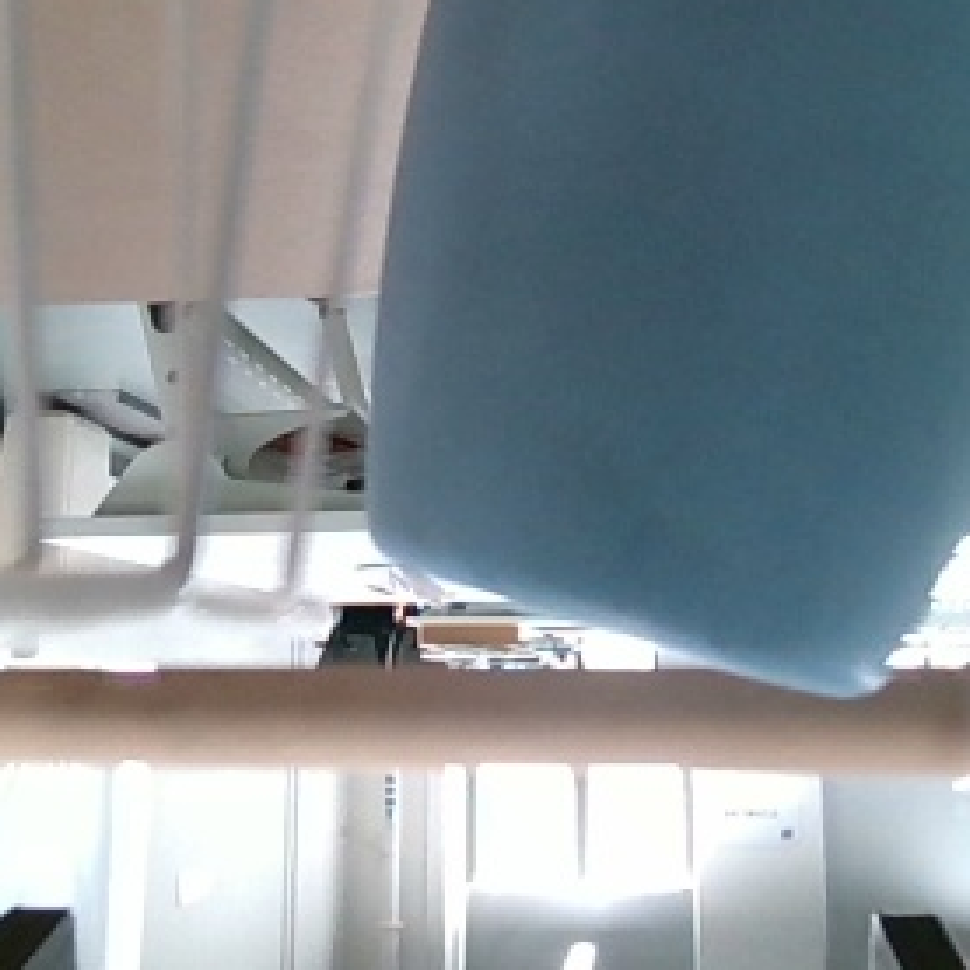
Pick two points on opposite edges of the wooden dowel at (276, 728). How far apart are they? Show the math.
Real size ≈ 1.3 cm
Opposite edges: (276, 669), (276, 767)
Size in pixels = 767 − 669 = 98 px
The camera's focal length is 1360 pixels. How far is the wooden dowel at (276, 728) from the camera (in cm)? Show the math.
Distance from the camera = focal length × real size / size in pixels = 1360 × 1.3 / 98 = 18.0 cm
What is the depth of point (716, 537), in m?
0.152
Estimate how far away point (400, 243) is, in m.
0.168
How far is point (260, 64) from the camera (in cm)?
35.4
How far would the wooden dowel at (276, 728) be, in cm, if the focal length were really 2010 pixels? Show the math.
Distance from the camera = focal length × real size / size in pixels = 2010 × 1.3 / 98 = 26.7 cm
